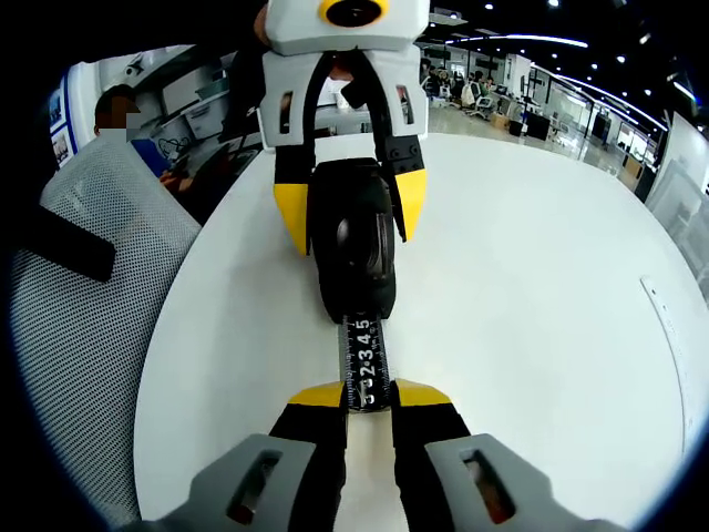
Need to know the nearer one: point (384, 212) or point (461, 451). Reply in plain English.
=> Point (461, 451) is closest.
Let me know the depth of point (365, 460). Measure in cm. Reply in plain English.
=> I'd estimate 9.5 cm.
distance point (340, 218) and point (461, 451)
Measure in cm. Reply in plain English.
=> I'd say 10.6 cm.
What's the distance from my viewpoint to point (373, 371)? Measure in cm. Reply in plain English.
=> I'd estimate 12.0 cm.
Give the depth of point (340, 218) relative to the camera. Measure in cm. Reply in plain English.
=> Point (340, 218) sits about 11.0 cm away.
